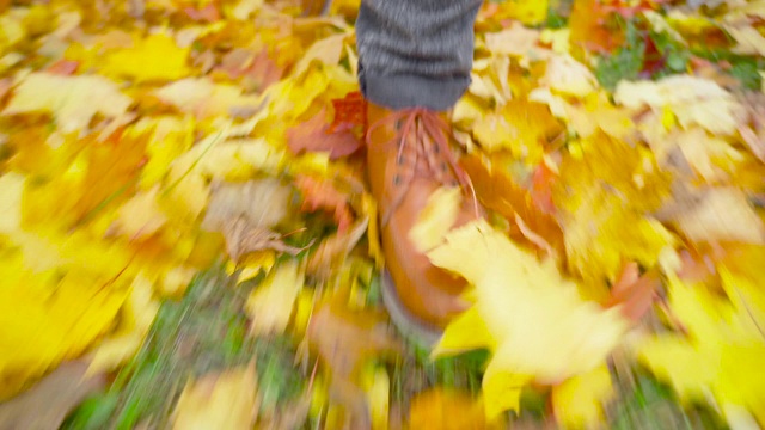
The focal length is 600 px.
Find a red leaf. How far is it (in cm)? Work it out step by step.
Pixel: (322, 137)
Edges: (287, 131), (360, 145)
Size in the image = √((360 − 287)² + (145 − 131)²) = 74 px
True size ≈ 8.6 cm
Distance = focal length × true size / size in the image = 600 × 8.6 / 74 = 69.7 cm
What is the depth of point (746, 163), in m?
0.658
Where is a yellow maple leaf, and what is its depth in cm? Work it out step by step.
Pixel: (519, 311)
Edges: (447, 241), (579, 373)
Size in the image = √((579 − 447)² + (373 − 241)²) = 187 px
True size ≈ 15.0 cm
Distance = focal length × true size / size in the image = 600 × 15.0 / 187 = 48.1 cm
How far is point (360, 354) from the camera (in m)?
0.505
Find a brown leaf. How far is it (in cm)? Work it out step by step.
Pixel: (514, 204)
Edges: (464, 158), (562, 249)
Size in the image = √((562 − 464)² + (249 − 158)²) = 134 px
True size ≈ 13.6 cm
Distance = focal length × true size / size in the image = 600 × 13.6 / 134 = 60.9 cm
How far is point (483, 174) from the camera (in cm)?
64.3
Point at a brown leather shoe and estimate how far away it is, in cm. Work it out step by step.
Pixel: (401, 203)
Edges: (403, 110), (424, 342)
Size in the image = √((424 − 403)² + (342 − 110)²) = 233 px
True size ≈ 22.3 cm
Distance = focal length × true size / size in the image = 600 × 22.3 / 233 = 57.4 cm
